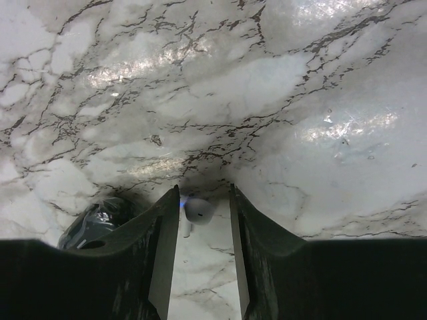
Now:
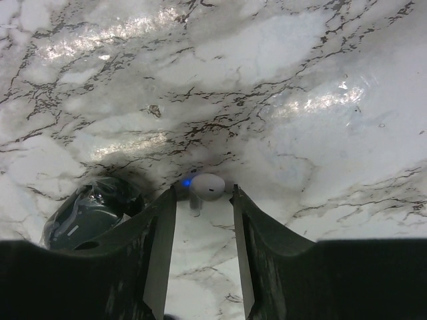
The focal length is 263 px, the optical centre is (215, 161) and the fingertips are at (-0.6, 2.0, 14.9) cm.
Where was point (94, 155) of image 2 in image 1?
[105, 177]
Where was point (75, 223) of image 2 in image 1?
[84, 237]
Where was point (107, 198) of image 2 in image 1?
[111, 216]
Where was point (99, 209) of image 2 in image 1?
[104, 226]
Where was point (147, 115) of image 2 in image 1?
[149, 143]
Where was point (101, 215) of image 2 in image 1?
[105, 231]
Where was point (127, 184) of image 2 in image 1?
[130, 204]
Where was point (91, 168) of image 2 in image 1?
[102, 188]
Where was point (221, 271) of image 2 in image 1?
[220, 294]
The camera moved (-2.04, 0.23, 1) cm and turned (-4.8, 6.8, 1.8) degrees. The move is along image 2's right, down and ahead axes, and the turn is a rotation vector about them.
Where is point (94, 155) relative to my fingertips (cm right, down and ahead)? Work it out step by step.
Match in image 1: (105, 177)
Lens distortion: small
Without the rotation = (105, 177) rotated by (4.8, -6.8, -1.8) degrees = (67, 159)
Shift in x = 67 − 94 = -27 px
Pixels from centre = 67 − 215 = -148 px
Depth = (focal length × move right − pixels from centre × move ahead) / shift = (263 × (-2.04) − (-148) × 1) / (-27) = (-536.52 − (-148)) / (-27) = -388.52 / (-27) = 14.4 cm
Right of the camera = (x − centre x) × depth / focal length = (94 − 215) × 14.4 / 263 = -6.6 cm
Down from the camera = (y − centre y) × depth / focal length = (155 − 161) × 14.4 / 263 = -0.3 cm
Offset = (right, down, depth) − fingertips = (-6.6, -0.3, 14.4) − (-0.6, 2.0, 14.9) = (-6.0, -2.3, -0.5) cm
Would the fingertips close on that exact spot? no
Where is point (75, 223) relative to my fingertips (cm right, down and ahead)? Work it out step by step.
Match in image 1: (84, 237)
Lens distortion: small
Without the rotation = (84, 237) rotated by (4.8, -6.8, -1.8) degrees = (48, 223)
Shift in x = 48 − 75 = -27 px
Pixels from centre = 48 − 215 = -167 px
Depth = (focal length × move right − pixels from centre × move ahead) / shift = (263 × (-2.04) − (-167) × 1) / (-27) = (-536.52 − (-167)) / (-27) = -369.52 / (-27) = 13.7 cm
Right of the camera = (x − centre x) × depth / focal length = (75 − 215) × 13.7 / 263 = -7.3 cm
Down from the camera = (y − centre y) × depth / focal length = (223 − 161) × 13.7 / 263 = 3.2 cm
Offset = (right, down, depth) − fingertips = (-7.3, 3.2, 13.7) − (-0.6, 2.0, 14.9) = (-6.7, 1.2, -1.2) cm
Would the fingertips close on that exact spot? no
